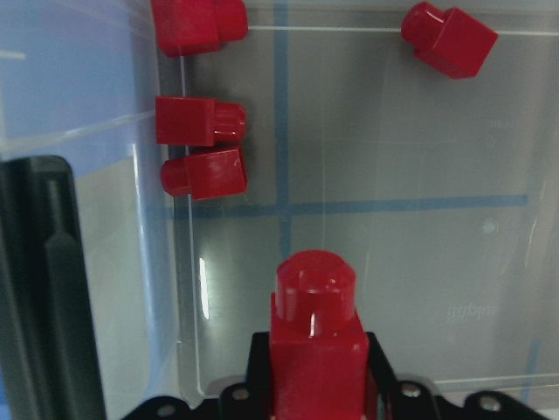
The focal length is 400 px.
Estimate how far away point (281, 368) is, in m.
0.128
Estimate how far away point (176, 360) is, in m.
0.347
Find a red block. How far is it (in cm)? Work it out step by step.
Location: (319, 343)
Endpoints: (270, 335), (365, 335)
Apparent size = 365 − 270 = 95 px
Physical size ≈ 3.1 cm
Distance from the camera = focal length × physical size / apparent size = 400 × 3.1 / 95 = 13.1 cm
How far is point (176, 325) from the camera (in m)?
0.339
